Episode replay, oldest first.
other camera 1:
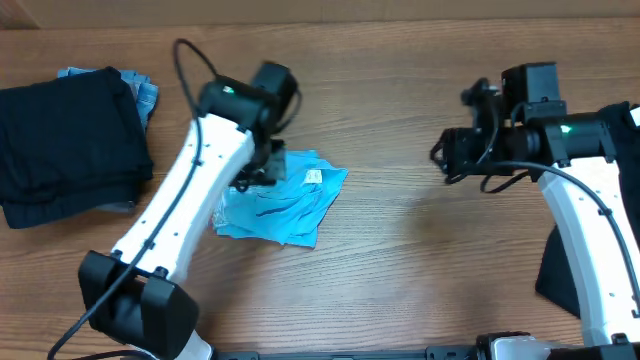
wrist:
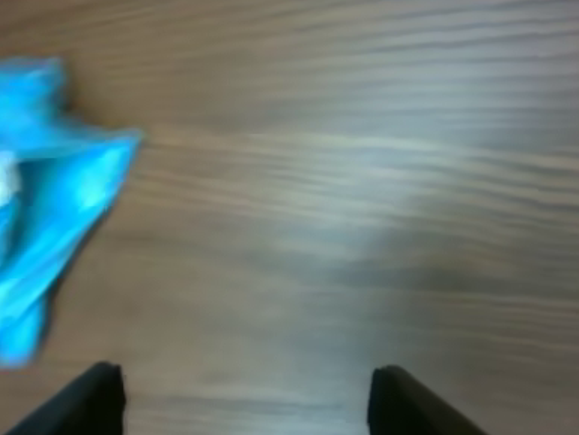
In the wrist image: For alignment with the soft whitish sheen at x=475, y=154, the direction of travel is right.
